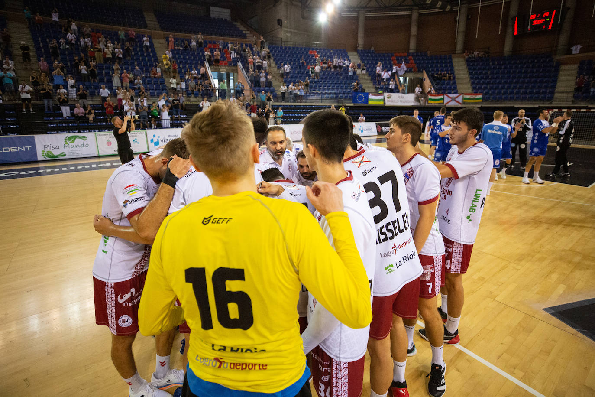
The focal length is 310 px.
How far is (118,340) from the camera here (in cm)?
240

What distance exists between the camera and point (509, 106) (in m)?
22.8

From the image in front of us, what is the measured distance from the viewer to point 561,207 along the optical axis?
7.66 meters

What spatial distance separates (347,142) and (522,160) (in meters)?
12.7

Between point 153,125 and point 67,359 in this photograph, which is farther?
point 153,125

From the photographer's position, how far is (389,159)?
7.06ft

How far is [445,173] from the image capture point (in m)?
3.02

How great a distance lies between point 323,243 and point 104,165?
45.2 ft

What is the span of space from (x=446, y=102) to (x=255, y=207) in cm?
2722

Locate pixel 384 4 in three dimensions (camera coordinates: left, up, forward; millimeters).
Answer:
(-8462, 18834, 30125)

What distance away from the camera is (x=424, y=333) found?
3.44m

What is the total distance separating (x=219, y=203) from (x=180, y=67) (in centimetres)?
2421

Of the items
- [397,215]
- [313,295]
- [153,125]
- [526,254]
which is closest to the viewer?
[313,295]

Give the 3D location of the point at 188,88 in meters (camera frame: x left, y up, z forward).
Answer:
(7.10, 7.19, 20.27)

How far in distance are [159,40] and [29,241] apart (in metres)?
23.5

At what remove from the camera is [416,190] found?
256 cm

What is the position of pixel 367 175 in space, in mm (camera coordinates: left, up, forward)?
(-465, 154, 2064)

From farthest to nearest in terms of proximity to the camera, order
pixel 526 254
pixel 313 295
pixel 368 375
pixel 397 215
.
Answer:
1. pixel 526 254
2. pixel 368 375
3. pixel 397 215
4. pixel 313 295

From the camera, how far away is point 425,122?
82.6ft

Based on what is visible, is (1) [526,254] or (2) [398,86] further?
(2) [398,86]

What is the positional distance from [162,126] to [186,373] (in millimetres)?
16478

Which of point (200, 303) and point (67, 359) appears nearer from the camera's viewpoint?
point (200, 303)

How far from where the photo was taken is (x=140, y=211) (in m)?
2.13
